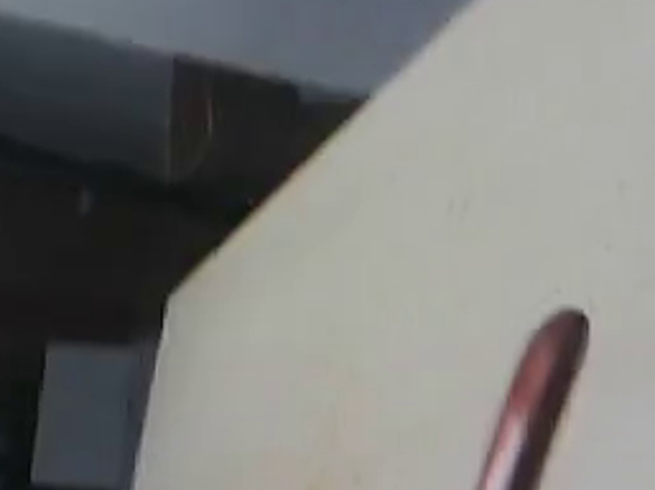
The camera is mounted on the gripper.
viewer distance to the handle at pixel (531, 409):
210 millimeters
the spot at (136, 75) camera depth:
1198 millimeters
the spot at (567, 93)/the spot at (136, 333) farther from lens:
the spot at (136, 333)
